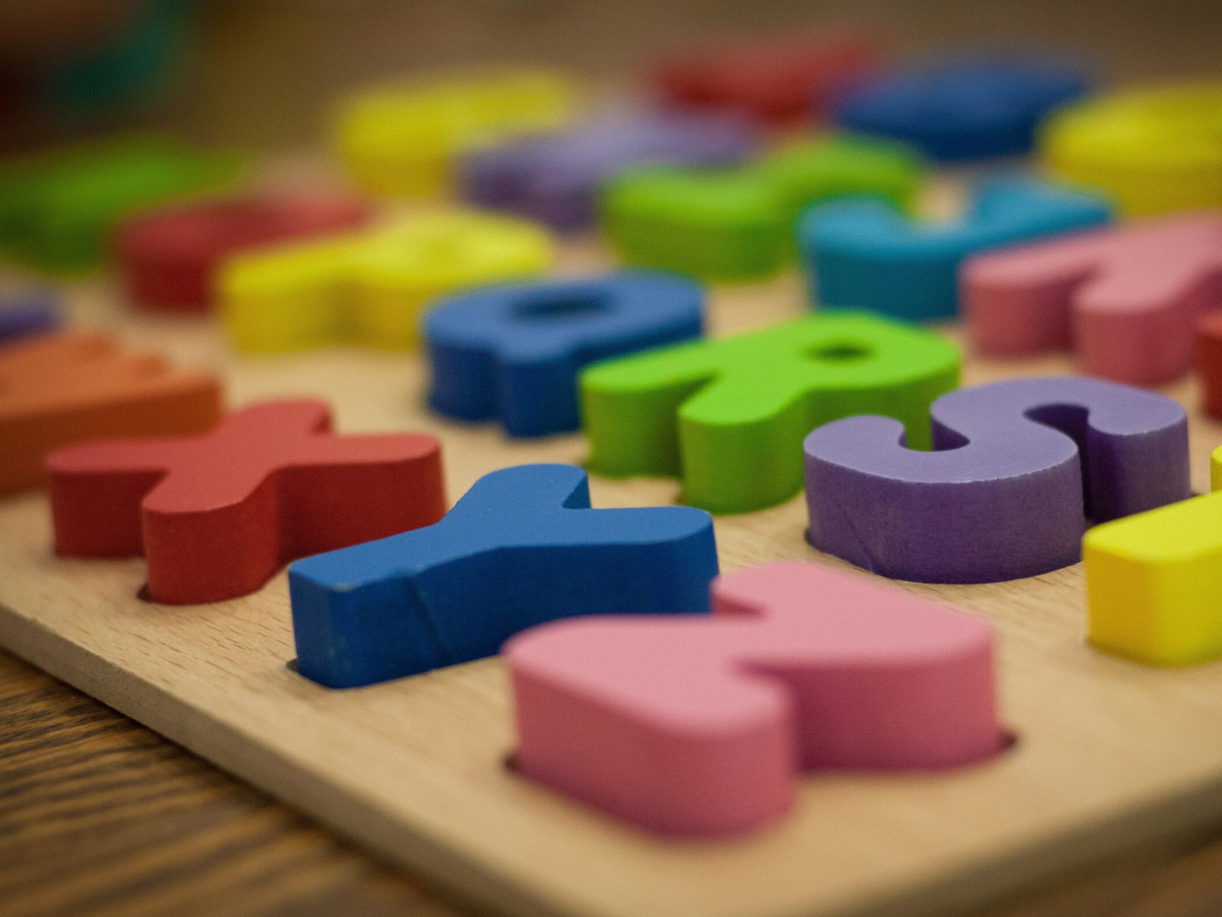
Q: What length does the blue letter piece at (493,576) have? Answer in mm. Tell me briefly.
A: 40 mm end to end.
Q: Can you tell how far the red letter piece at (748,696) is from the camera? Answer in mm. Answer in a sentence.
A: Its depth is about 208 mm.
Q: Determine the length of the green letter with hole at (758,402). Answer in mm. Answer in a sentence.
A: I'd say 42 mm.
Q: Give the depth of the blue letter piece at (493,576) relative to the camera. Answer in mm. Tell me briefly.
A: Somewhere near 240 mm.
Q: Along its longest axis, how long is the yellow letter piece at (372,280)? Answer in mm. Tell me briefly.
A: around 47 mm
